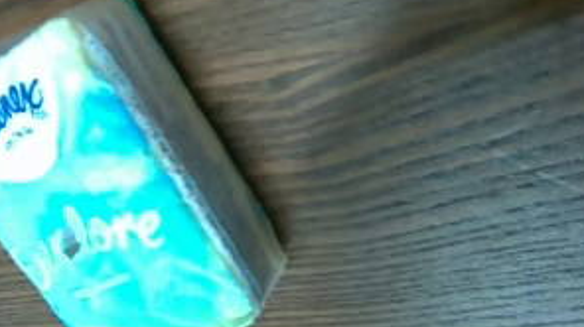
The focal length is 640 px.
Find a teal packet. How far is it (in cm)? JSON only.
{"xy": [70, 132], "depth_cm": 12.6}
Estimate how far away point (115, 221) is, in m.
0.131
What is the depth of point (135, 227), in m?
0.131
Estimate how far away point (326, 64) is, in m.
0.131
